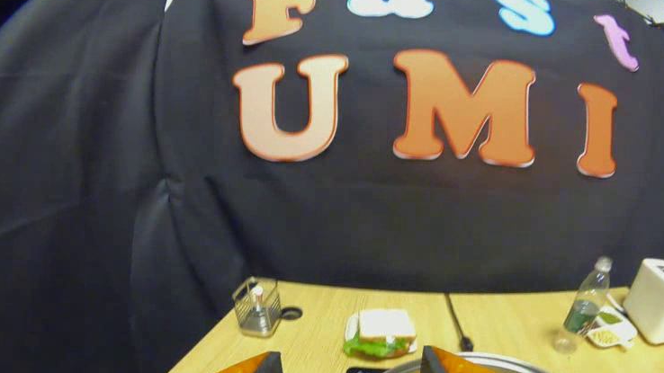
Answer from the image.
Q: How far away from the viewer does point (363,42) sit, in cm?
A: Looks like 63cm.
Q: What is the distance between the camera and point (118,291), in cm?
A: It's 52cm away.
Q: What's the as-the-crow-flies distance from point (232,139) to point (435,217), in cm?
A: That's roughly 58cm.
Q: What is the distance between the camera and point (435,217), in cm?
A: 64cm or so.
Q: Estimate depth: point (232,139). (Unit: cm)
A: Its depth is about 76cm.
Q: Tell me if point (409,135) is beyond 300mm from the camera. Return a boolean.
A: True
